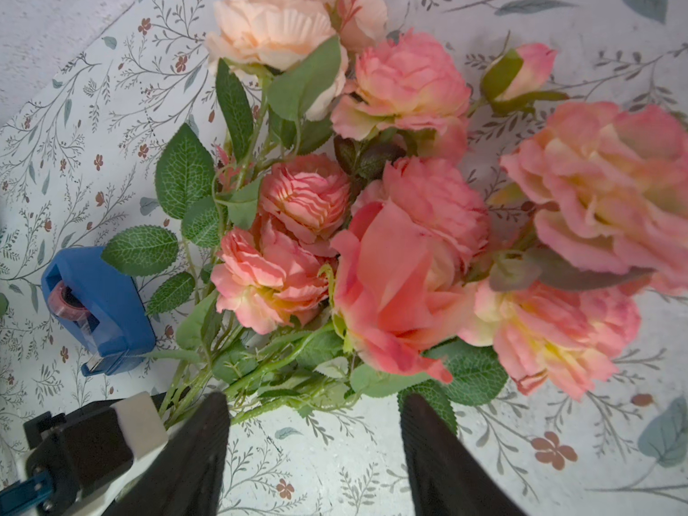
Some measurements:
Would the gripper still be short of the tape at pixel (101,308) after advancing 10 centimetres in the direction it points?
Yep
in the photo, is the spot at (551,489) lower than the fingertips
Yep
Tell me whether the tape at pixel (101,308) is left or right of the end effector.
Left
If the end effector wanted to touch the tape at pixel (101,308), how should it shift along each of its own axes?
Left 19.4 centimetres, down 8.4 centimetres and forward 15.3 centimetres
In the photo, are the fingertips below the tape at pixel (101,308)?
Yep
